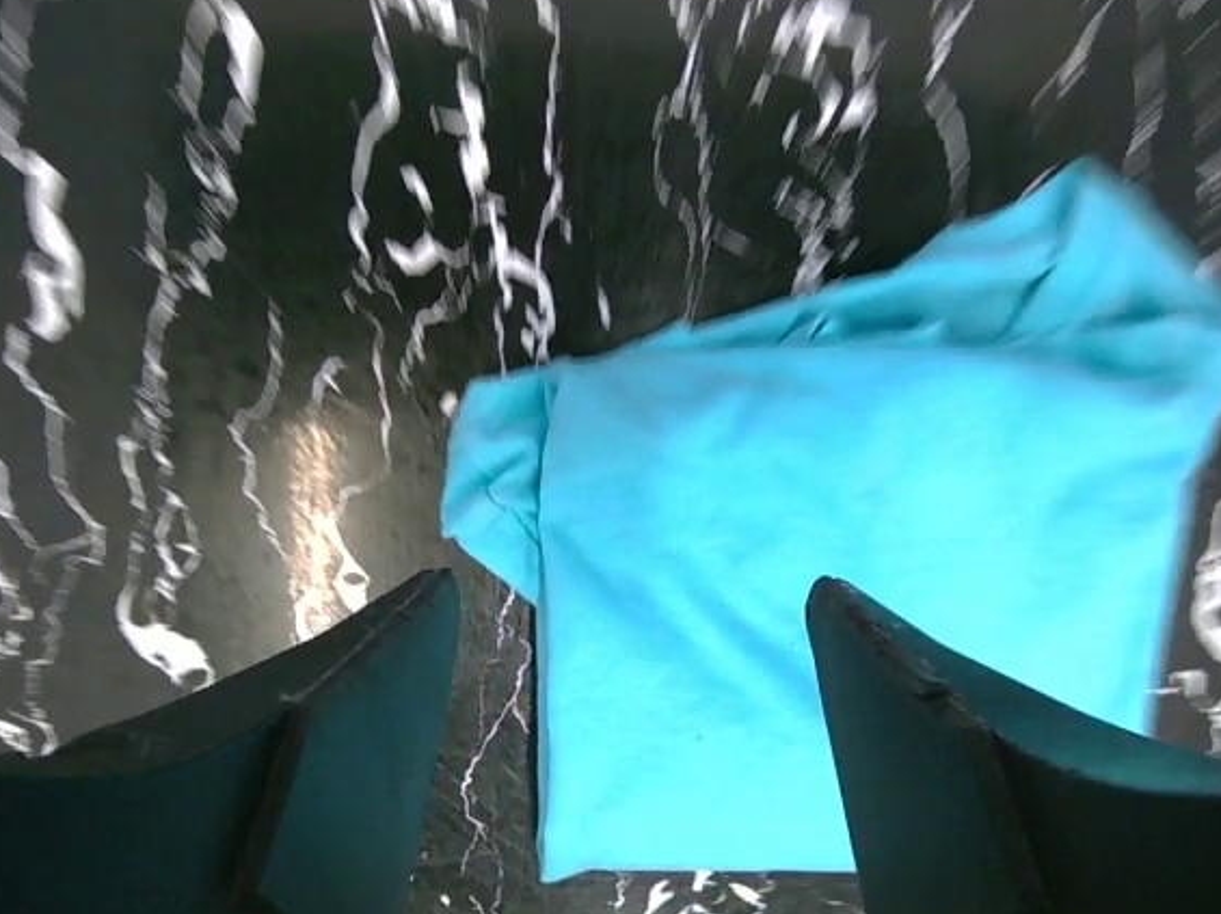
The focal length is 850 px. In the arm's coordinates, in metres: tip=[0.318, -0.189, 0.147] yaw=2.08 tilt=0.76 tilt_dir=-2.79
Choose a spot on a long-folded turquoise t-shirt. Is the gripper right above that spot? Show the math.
Long-folded turquoise t-shirt: at (967, 433)
Going straight down, the gripper lands at: (584, 516)
Error right in the image ≈ 0.121 m
Error up in the image ≈ 0.026 m
Image right, in the arm's axes = (cos(yaw), sin(yaw)) = (cos(2.08), sin(2.08)) = (-0.487, 0.873)
Image up, in the arm's axes = (-sin(yaw), cos(yaw)) = (-0.873, -0.487)
Move = error right · image right + error up · image up = 0.121 · (-0.487, 0.873) + 0.026 · (-0.873, -0.487) = (-0.082, 0.093) m
Target = tip + move = (0.318, -0.189) + (-0.082, 0.093) = (0.236, -0.096) m
Length of the move = √((-0.082)² + 0.093²) = 0.124 m
Lined up (within 0.02 m)? 0.124 ≥ 0.02, so no
